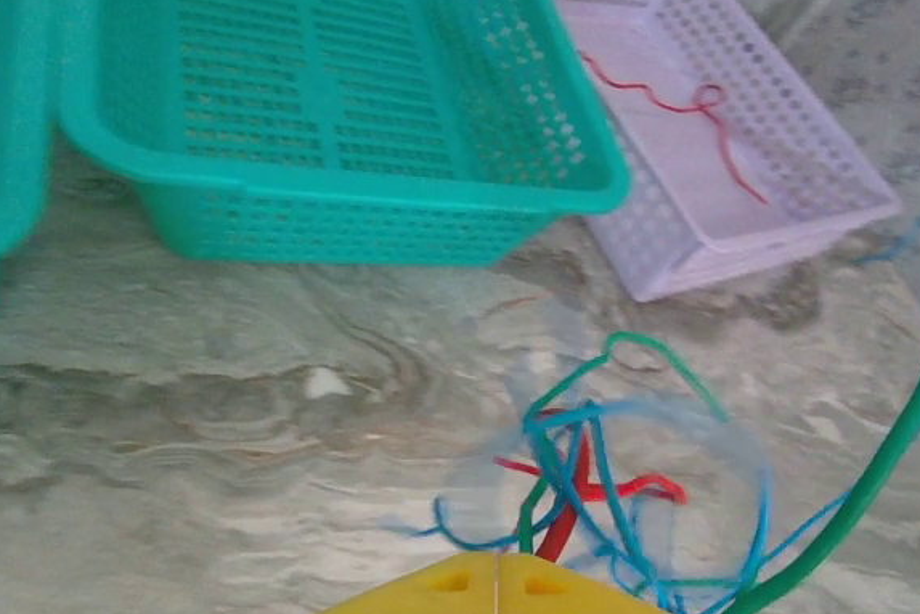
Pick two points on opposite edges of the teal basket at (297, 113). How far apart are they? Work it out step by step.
Actual span ≈ 26.1 cm
Edge pixels: (61, 114), (604, 114)
Span in the image = 604 − 61 = 543 px
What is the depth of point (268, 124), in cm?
39.6
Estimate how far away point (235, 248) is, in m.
0.32
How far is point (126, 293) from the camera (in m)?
0.31
